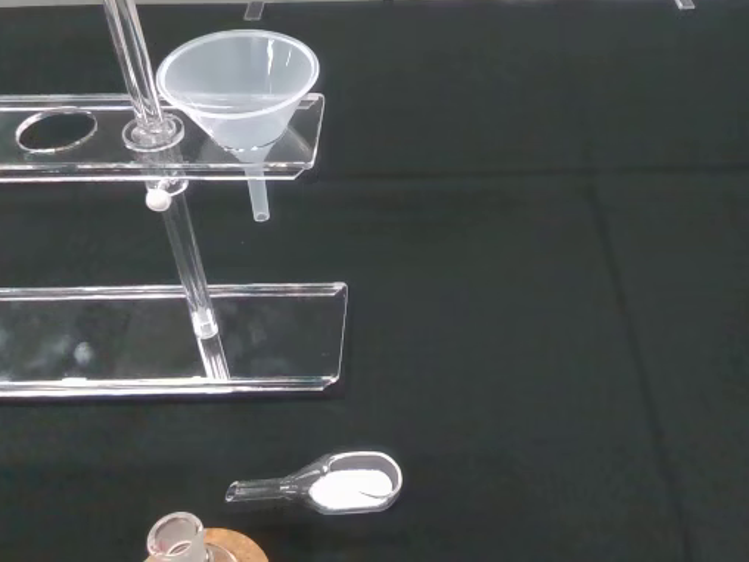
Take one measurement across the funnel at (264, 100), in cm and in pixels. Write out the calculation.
True size ≈ 7.3 cm
Opposite edges: (214, 140), (317, 61)
Apparent size = √((317 - 214)² + (140 - 61)²) = 130 px
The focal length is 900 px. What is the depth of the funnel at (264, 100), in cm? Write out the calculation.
Distance from the camera = focal length × true size / apparent size = 900 × 7.3 / 130 = 50.5 cm
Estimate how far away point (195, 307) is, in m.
0.626
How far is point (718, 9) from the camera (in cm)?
103.2
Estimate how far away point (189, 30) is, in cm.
99.8
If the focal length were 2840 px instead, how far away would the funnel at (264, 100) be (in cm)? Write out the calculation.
Distance from the camera = focal length × true size / apparent size = 2840 × 7.3 / 130 = 159.5 cm
